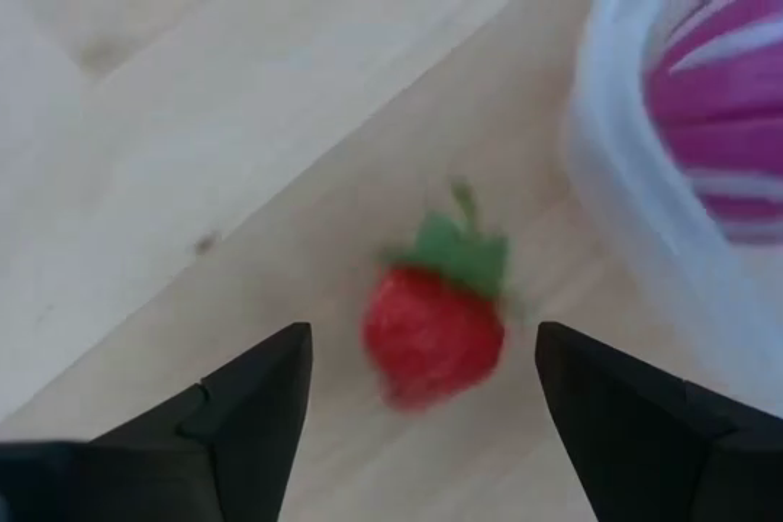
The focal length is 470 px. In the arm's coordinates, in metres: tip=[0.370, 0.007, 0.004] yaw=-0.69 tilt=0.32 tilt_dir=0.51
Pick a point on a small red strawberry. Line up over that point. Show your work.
Small red strawberry: at (435, 332)
Where the gripper would land: (428, 347)
Error right in the image ~ -0.001 m
Error up in the image ~ 0.006 m
Image right, in the arm's axes = (cos(yaw), sin(yaw)) = (cos(-0.69), sin(-0.69)) = (0.771, -0.637)
Image up, in the arm's axes = (-sin(yaw), cos(yaw)) = (0.637, 0.771)
Move = error right * image right + error up * image up = -0.001 * (0.771, -0.637) + 0.006 * (0.637, 0.771) = (0.003, 0.005) m
Target = tip + move = (0.370, 0.007) + (0.003, 0.005) = (0.373, 0.012) m
Length of the move = sqrt(0.003**2 + 0.005**2) = 0.006 m
Lined up already (within 0.02 m)? 0.006 < 0.02, so yes
